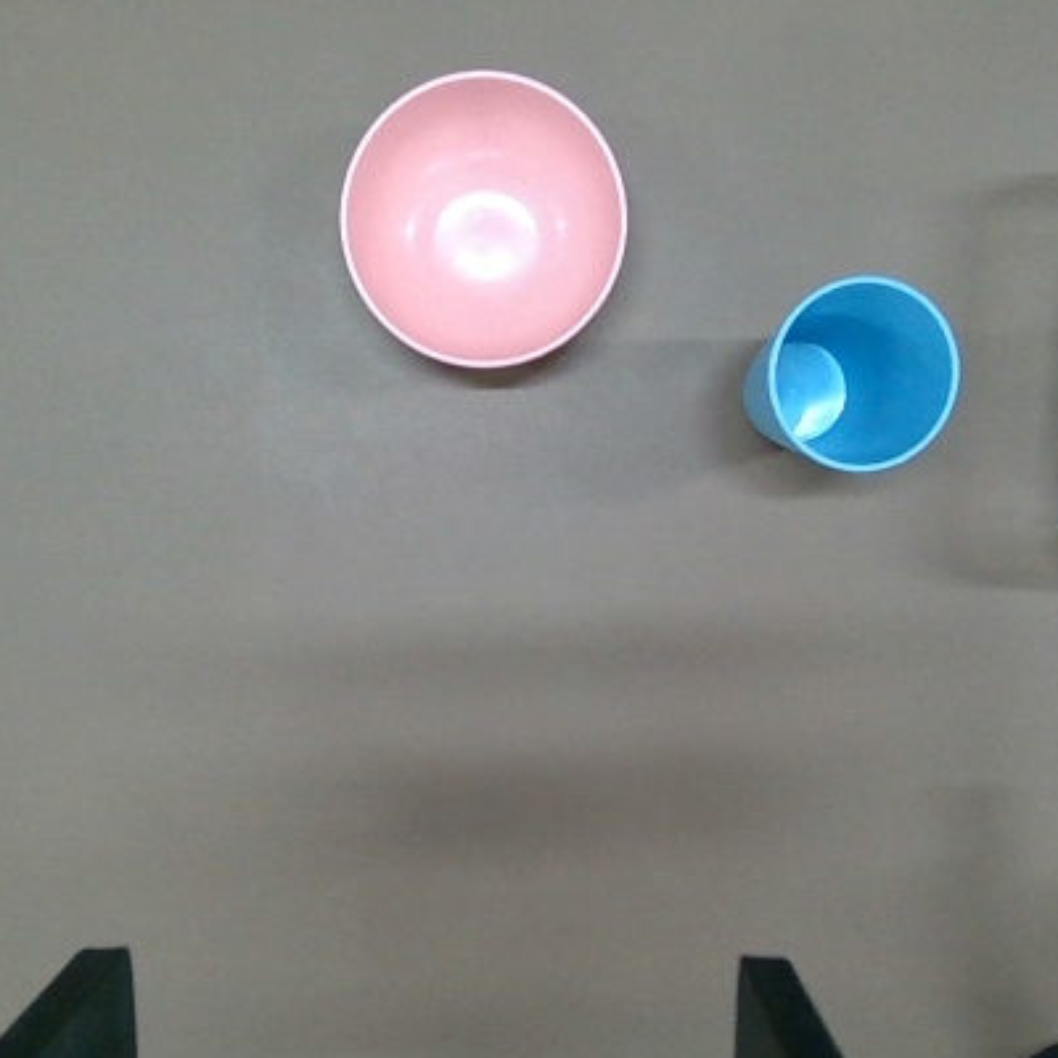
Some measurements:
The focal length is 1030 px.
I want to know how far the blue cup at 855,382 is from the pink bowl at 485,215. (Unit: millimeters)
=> roughly 209 millimeters
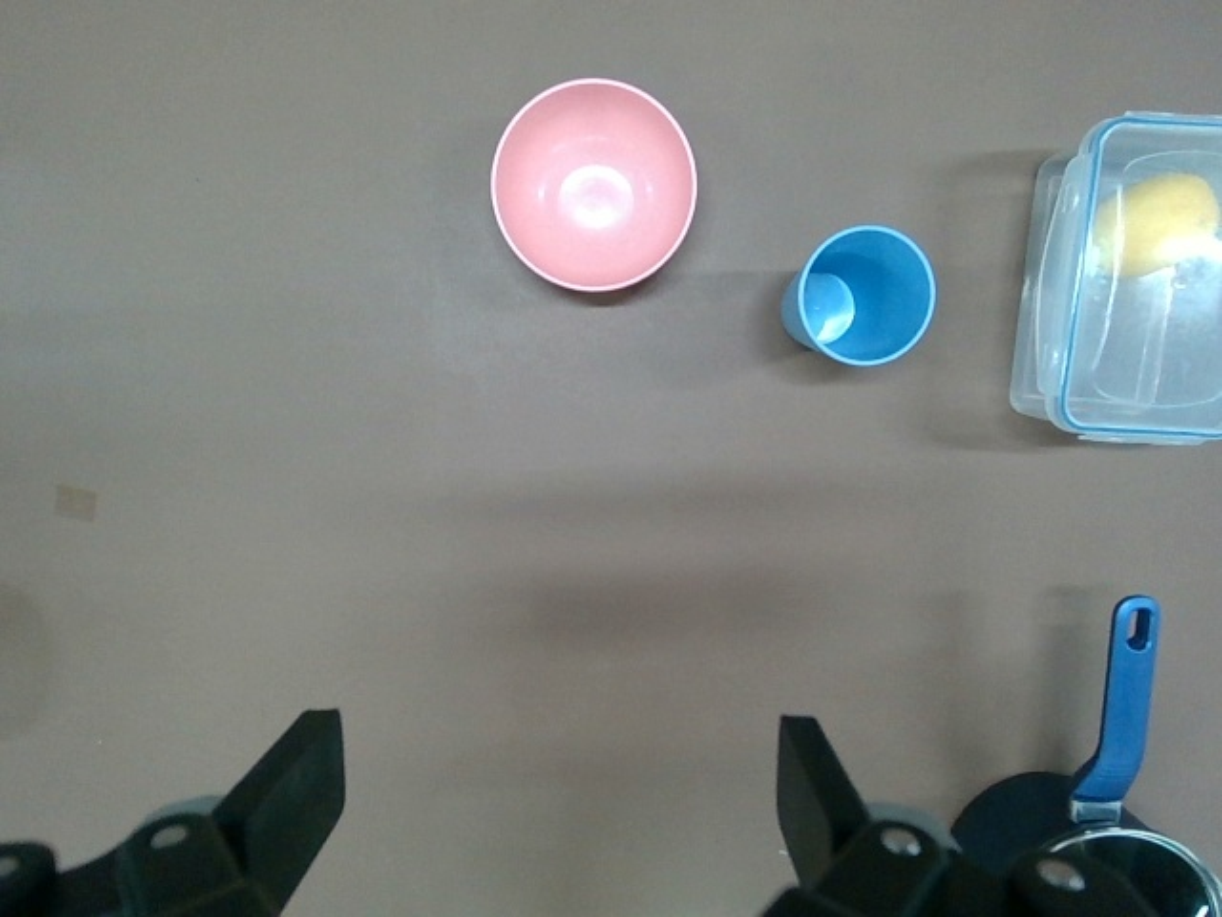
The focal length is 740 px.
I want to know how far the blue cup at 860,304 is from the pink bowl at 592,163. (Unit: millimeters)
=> roughly 216 millimeters
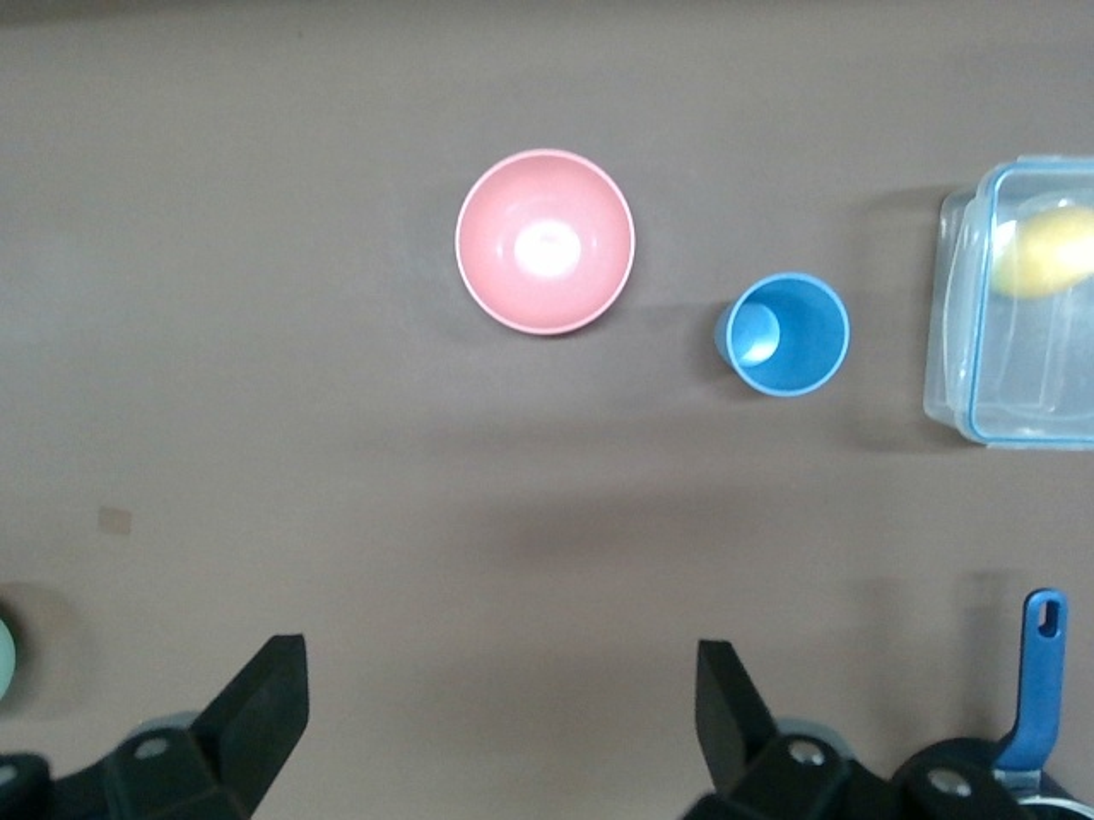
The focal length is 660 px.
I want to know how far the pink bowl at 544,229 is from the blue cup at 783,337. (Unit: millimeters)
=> roughly 215 millimeters
